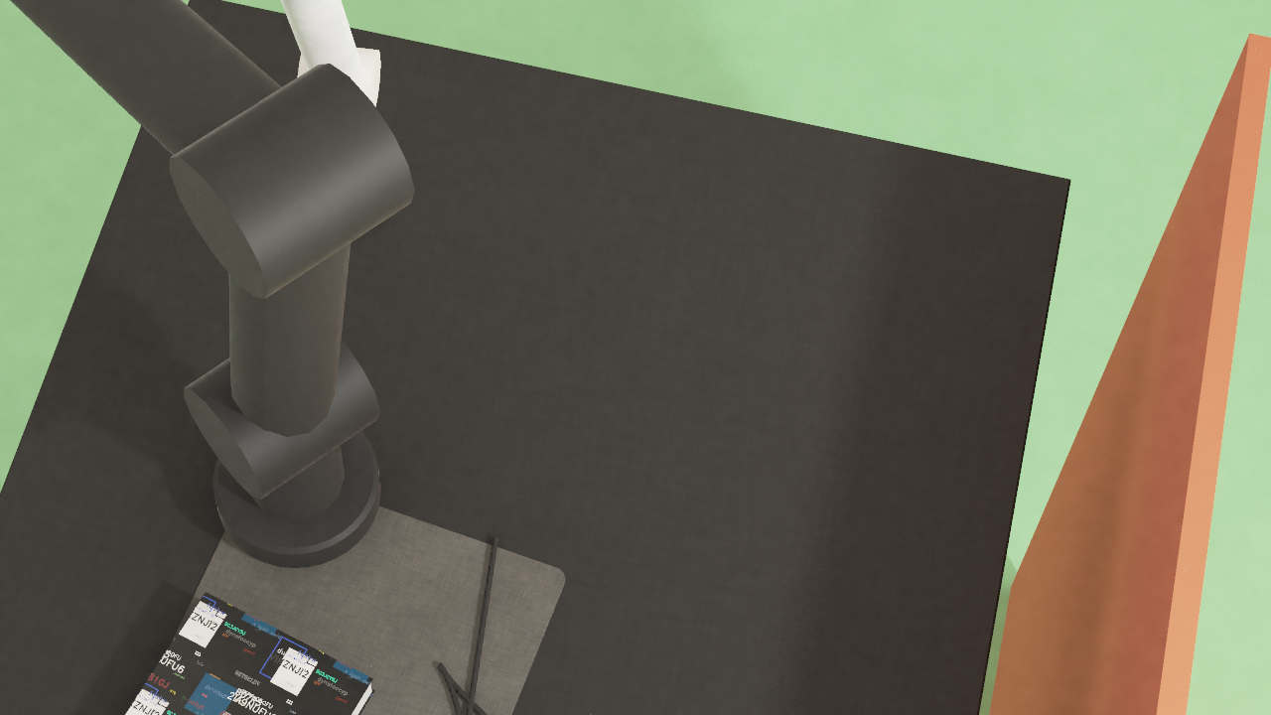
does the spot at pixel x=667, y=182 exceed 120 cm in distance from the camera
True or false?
true
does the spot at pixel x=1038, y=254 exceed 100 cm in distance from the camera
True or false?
true
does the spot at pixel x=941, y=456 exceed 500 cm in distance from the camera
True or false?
false
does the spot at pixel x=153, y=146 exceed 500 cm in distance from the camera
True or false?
false
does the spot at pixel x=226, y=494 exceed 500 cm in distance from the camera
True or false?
false
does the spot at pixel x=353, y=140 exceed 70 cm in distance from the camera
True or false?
true
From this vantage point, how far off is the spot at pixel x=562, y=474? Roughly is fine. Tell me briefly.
The spot at pixel x=562, y=474 sits 208 cm from the camera.
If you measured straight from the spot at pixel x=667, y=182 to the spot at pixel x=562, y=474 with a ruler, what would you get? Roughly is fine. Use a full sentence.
The spot at pixel x=562, y=474 lies at a distance from the spot at pixel x=667, y=182 of about 30 cm.
